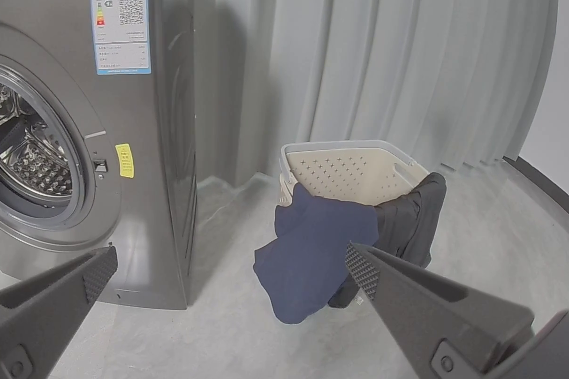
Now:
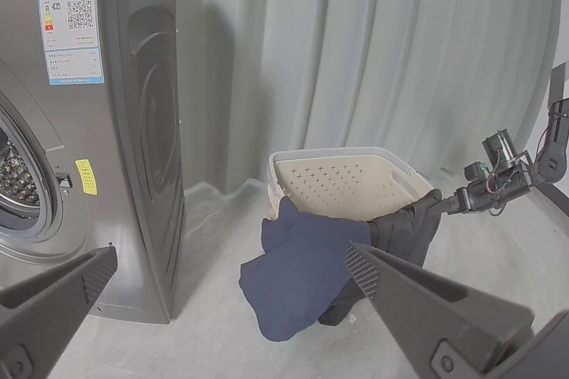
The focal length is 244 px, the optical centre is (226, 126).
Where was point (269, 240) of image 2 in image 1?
[282, 225]
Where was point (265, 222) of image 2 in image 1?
[278, 208]
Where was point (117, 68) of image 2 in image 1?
[160, 61]
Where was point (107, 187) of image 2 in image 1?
[144, 170]
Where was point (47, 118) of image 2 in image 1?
[91, 106]
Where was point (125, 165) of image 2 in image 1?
[163, 149]
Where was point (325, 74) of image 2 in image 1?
[330, 73]
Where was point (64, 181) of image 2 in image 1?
[100, 166]
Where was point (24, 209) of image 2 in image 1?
[47, 199]
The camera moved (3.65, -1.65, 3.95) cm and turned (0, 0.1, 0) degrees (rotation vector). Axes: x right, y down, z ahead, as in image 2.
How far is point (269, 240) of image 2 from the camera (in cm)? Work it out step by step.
Match in image 1: (282, 225)
Lens distortion: too large to triangulate
Depth ≈ 47.2 cm
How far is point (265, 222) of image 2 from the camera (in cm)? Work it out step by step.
Match in image 1: (278, 208)
Lens distortion: small
Without the rotation = (278, 208) rotated by (0, -0.1, 0) degrees = (278, 208)
Parallax in y = 208 - 222 = -14 px
Pixels from centre = 208 - 126 = 82 px
Depth = (focal length · move down - pixels from centre · move ahead) / parallax = (244 · (-1.65) - 82 · 3.95) / (-14) = (-402.6 - 323.9) / (-14) = -726.5 / (-14) = 51.9 cm
